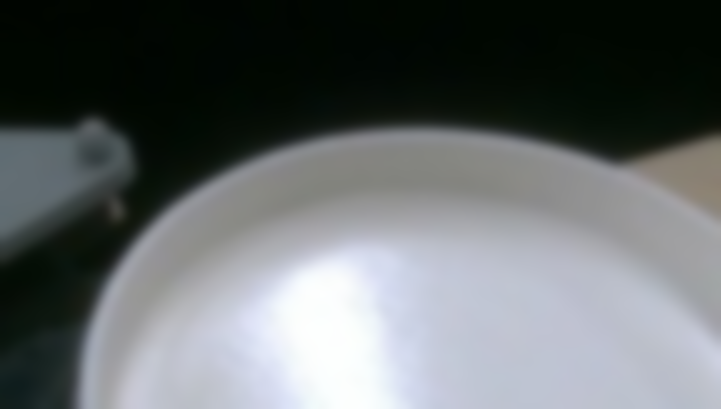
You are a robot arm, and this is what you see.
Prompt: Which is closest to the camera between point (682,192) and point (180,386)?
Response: Point (180,386).

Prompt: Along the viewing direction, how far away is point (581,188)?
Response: About 9.6 cm.

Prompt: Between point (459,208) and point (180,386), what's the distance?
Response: About 3.7 cm.

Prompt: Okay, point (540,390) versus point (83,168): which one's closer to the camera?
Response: Point (540,390).

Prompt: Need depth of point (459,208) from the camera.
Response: About 9.7 cm.

